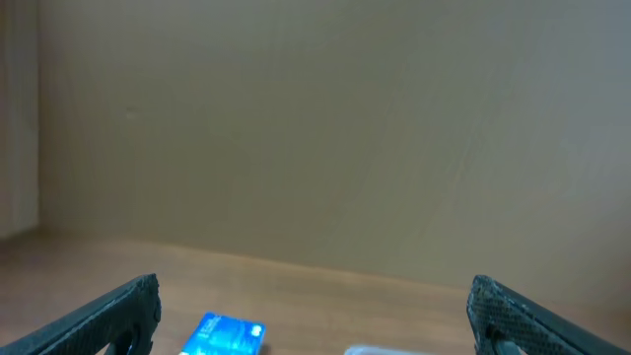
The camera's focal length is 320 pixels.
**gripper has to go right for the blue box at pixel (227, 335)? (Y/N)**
N

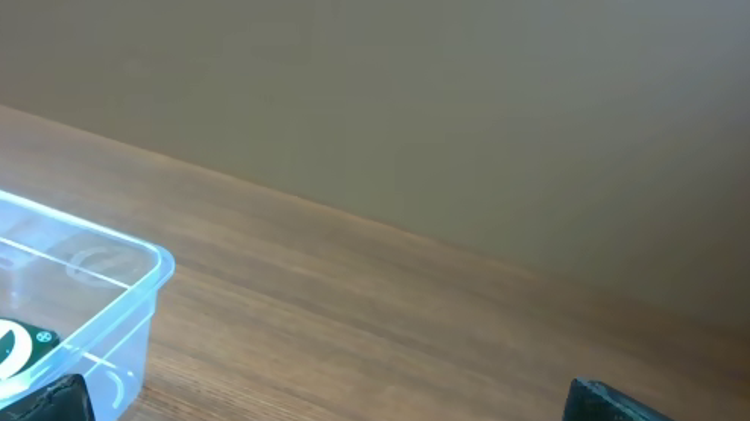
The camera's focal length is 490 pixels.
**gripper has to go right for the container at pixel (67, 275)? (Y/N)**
N

